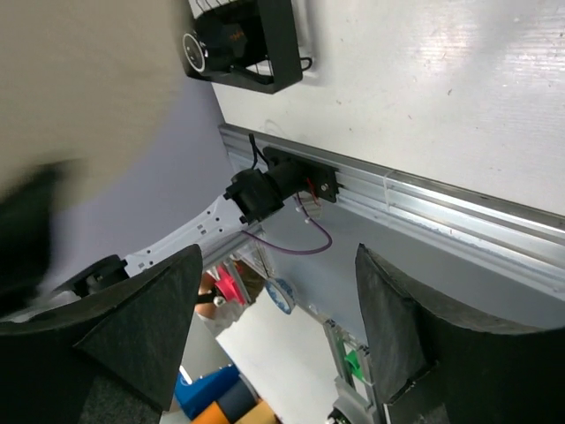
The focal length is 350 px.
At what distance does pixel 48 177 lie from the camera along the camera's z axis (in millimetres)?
171

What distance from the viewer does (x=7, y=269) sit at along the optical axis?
0.192 metres

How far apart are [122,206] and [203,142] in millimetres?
235

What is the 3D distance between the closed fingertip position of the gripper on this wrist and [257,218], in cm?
42.5

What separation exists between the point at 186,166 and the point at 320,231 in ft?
1.181

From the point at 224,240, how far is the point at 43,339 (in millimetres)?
910

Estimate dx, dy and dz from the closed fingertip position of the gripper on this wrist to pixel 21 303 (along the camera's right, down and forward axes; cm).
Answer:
(-15.9, 3.9, 6.1)

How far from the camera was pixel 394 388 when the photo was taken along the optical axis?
0.300 ft

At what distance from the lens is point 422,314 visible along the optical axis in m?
0.077

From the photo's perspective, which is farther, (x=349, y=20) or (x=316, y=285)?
(x=316, y=285)

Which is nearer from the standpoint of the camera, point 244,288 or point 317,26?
point 317,26

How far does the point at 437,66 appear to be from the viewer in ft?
1.120

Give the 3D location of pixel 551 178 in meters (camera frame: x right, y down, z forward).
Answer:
(0.239, -0.029, 0.312)

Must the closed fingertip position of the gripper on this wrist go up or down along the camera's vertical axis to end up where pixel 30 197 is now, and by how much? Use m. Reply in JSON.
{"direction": "up", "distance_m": 0.025}

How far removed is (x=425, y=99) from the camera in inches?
14.61

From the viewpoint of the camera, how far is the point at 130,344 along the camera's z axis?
0.274 ft

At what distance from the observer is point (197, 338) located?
1.032 m

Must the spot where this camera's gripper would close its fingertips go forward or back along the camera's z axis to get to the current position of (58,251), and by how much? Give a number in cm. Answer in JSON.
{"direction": "forward", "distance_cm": 6.3}

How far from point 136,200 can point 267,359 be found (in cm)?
163.2

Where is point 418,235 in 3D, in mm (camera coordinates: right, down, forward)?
(183, 35, 488)

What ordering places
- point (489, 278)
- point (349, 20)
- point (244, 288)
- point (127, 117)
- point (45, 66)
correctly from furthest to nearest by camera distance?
point (244, 288)
point (127, 117)
point (45, 66)
point (489, 278)
point (349, 20)

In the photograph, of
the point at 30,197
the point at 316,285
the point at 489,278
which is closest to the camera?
the point at 30,197

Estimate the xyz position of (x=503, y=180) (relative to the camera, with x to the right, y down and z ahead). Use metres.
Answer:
(0.218, -0.030, 0.349)

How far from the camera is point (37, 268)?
0.207 metres

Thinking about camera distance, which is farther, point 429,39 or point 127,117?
point 127,117

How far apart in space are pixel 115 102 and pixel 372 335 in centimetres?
73.6

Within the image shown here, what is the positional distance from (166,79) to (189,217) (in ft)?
1.077
